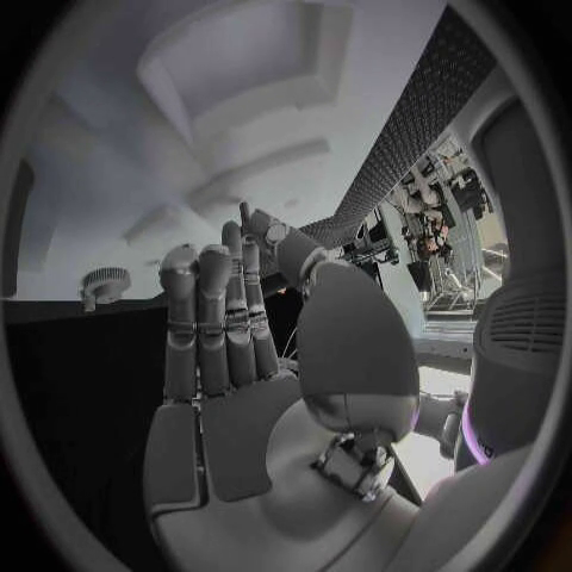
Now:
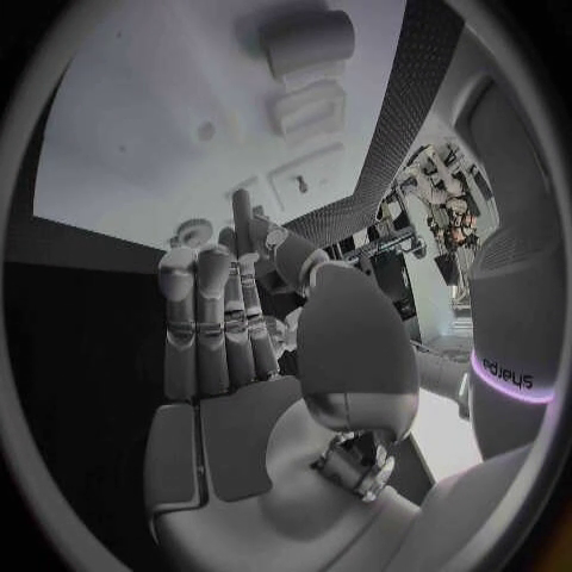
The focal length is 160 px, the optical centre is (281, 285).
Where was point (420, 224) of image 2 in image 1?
[395, 234]
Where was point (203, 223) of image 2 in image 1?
[112, 270]
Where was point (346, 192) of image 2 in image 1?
[325, 212]
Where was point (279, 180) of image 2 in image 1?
[213, 203]
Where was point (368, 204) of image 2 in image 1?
[351, 223]
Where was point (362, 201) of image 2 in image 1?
[344, 221]
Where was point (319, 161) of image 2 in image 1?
[285, 169]
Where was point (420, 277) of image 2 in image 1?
[393, 284]
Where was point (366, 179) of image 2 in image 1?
[354, 196]
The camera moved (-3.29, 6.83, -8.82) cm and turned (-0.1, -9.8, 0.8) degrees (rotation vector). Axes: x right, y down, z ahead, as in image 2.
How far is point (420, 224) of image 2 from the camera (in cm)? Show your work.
Match in image 1: (395, 234)
Lens distortion: too large to triangulate
Depth ≈ 205.1 cm
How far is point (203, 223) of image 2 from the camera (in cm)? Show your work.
Match in image 1: (112, 270)
Lens distortion: too large to triangulate
Depth ≈ 22.8 cm
